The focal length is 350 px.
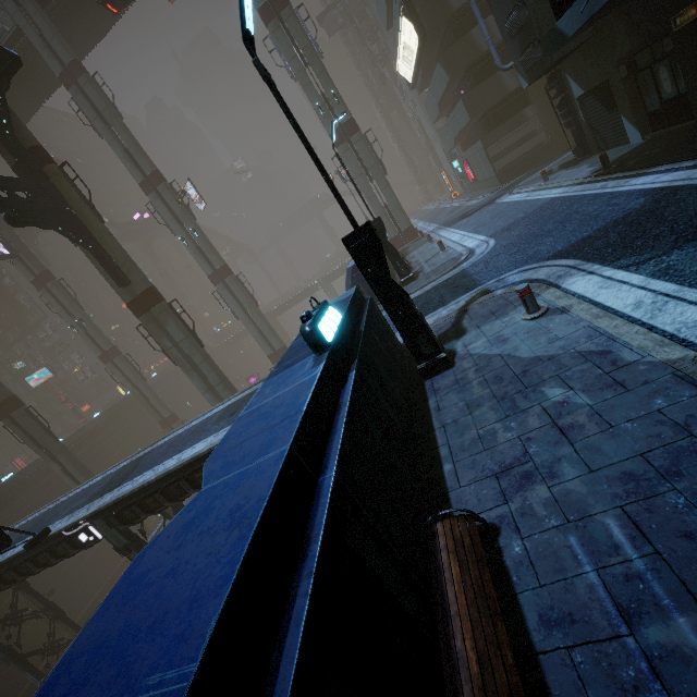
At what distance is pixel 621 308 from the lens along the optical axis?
5.15 metres

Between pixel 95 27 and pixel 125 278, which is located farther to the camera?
pixel 95 27

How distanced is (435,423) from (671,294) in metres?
3.64

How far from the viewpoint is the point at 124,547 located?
1539cm

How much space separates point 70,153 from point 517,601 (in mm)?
107858

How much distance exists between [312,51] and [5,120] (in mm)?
18935

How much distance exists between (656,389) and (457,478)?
226 cm

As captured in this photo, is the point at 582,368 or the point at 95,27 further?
the point at 95,27

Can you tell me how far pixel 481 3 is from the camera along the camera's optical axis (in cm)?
2256

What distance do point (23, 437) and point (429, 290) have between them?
32545mm

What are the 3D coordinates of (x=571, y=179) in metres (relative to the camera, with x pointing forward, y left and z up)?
(14.07, -8.99, 6.84)

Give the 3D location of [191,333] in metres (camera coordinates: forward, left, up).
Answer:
(22.11, 9.98, 0.93)

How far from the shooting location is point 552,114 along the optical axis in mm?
23875

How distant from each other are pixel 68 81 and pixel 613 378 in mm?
39728

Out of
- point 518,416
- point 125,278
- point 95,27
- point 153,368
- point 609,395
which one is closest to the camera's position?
point 609,395

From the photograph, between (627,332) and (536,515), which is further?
(627,332)

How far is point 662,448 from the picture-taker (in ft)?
10.1

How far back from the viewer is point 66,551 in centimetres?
1520

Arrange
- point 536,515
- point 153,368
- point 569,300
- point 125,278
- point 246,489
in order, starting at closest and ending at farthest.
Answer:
point 246,489 → point 536,515 → point 569,300 → point 125,278 → point 153,368

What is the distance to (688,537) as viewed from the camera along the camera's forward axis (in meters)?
2.45

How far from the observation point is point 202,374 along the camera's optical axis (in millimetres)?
23281

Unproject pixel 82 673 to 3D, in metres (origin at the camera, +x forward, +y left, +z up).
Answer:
(1.65, 1.26, -1.54)

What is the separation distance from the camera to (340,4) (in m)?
49.9
